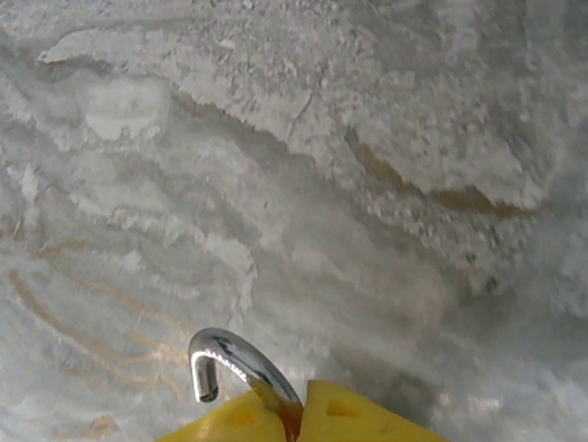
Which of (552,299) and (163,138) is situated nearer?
(552,299)

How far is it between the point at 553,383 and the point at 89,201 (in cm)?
11.4

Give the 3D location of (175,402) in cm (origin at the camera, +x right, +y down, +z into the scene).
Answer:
(-3.1, 4.7, 13.7)

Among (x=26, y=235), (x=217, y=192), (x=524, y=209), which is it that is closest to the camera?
(x=524, y=209)

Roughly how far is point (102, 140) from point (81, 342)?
0.06 meters

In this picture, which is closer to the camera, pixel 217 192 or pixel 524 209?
pixel 524 209

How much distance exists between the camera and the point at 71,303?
0.464 feet

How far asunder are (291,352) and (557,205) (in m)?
0.07

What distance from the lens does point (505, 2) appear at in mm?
94

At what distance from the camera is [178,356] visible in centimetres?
13.3

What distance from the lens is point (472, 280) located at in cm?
10.6

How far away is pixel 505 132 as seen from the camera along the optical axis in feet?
0.32

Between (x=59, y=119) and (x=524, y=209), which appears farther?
(x=59, y=119)

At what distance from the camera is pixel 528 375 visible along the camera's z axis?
0.11 m

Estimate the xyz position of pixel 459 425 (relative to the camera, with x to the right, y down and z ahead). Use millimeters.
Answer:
(35, 44, 113)

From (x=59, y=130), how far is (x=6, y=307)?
5.7 cm

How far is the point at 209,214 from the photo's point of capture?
123 millimetres

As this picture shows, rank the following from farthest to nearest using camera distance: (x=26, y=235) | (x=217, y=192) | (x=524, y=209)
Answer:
(x=26, y=235)
(x=217, y=192)
(x=524, y=209)

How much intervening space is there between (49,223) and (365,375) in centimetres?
9.0

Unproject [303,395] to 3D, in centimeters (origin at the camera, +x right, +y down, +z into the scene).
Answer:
(0.2, 4.1, 12.4)

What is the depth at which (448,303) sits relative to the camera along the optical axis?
109 millimetres

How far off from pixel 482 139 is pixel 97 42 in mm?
90

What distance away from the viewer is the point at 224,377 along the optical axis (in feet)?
0.43
